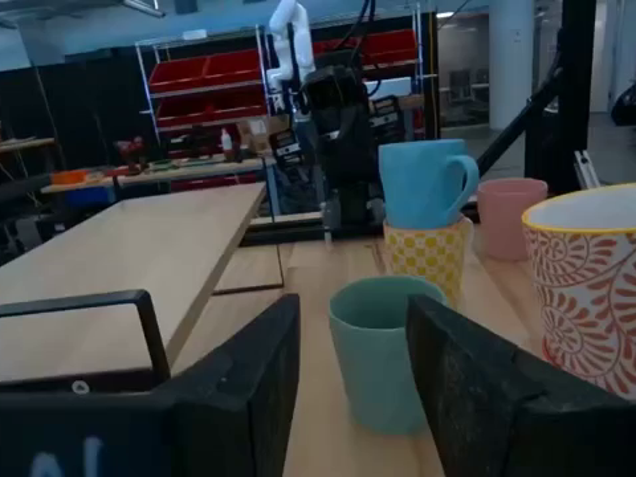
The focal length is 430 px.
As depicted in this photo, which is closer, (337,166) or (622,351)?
(622,351)

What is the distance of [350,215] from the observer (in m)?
0.77

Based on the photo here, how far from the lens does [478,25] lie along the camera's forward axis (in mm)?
4013

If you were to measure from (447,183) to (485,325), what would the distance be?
160 mm

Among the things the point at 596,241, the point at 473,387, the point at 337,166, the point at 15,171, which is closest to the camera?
the point at 473,387

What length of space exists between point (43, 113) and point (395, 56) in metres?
3.27

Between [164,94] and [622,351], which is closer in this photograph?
[622,351]

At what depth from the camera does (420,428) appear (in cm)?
31.2

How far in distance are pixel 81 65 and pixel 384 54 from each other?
9.066 ft

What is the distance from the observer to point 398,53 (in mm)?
3402

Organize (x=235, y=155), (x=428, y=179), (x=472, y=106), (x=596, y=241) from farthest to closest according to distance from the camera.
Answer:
1. (x=472, y=106)
2. (x=235, y=155)
3. (x=428, y=179)
4. (x=596, y=241)

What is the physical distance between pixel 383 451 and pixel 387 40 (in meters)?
3.58

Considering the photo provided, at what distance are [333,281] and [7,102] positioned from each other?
4689 millimetres

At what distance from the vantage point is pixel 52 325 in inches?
8.22

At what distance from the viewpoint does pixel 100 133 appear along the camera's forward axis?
3997 mm

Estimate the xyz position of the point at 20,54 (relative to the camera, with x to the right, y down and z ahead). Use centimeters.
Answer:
(-281.0, -173.4, 405.1)

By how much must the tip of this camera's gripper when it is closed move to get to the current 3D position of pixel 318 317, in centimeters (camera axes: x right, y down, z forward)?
(-1.1, 6.9, 37.3)

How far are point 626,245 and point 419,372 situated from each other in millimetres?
121

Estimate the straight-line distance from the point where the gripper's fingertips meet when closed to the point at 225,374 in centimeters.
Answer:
5.1

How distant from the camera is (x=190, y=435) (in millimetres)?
37

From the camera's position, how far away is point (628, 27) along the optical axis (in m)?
4.11

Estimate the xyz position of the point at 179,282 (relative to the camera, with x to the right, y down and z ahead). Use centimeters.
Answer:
(-9.3, 3.0, 28.8)

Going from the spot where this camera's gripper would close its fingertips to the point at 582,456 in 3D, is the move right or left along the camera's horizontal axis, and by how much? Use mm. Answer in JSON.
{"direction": "right", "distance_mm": 18}

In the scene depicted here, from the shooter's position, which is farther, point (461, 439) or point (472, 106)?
point (472, 106)

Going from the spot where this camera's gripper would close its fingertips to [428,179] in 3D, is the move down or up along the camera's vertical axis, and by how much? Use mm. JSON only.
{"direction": "up", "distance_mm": 74}

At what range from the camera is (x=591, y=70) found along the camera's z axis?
71.6 cm

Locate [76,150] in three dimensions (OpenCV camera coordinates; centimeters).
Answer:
(-226.7, -82.6, 402.1)
